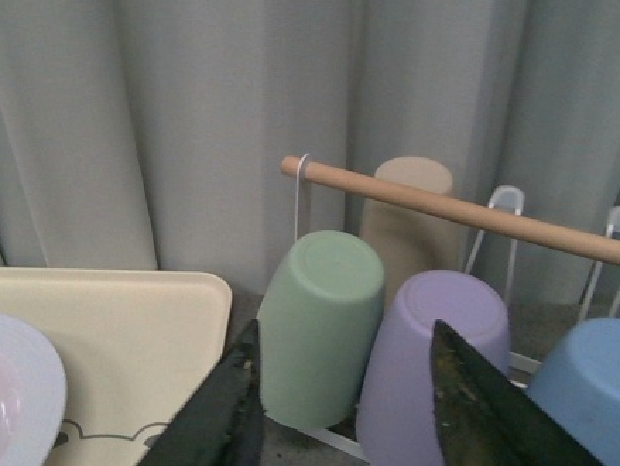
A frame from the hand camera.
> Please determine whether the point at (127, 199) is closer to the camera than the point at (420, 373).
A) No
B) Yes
A) No
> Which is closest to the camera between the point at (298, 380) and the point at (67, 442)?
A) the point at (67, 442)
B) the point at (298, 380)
B) the point at (298, 380)
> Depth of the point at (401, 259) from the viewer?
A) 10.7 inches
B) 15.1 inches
B) 15.1 inches
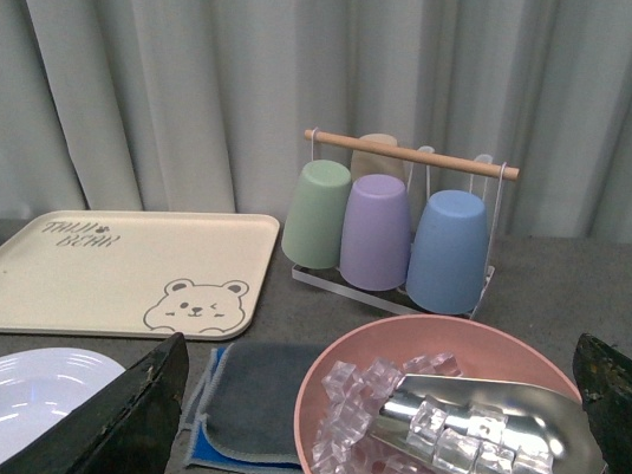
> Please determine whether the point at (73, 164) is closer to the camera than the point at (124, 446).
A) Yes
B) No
B) No
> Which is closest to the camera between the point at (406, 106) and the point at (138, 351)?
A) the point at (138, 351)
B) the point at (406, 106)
A) the point at (138, 351)
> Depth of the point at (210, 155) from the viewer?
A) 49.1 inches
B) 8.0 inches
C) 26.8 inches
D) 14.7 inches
C) 26.8 inches
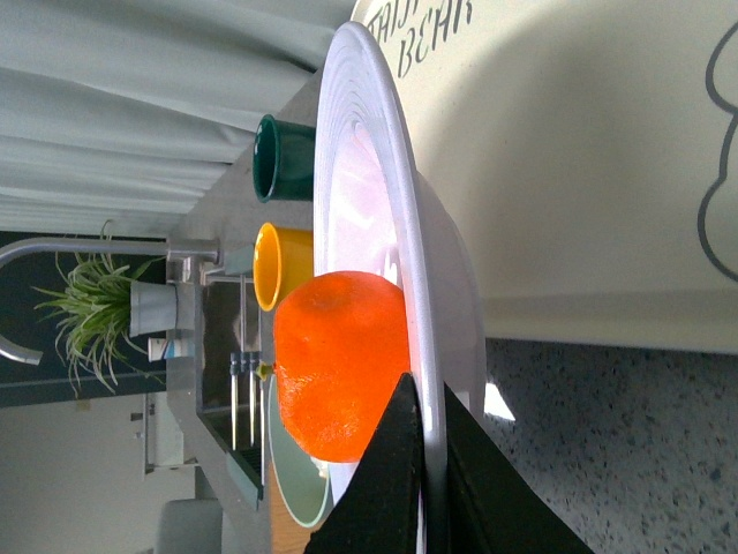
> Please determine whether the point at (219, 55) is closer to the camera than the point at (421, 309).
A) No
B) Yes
A) No
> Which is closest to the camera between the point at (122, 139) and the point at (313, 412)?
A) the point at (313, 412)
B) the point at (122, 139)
A) the point at (313, 412)
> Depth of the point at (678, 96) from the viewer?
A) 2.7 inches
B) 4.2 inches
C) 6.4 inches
C) 6.4 inches
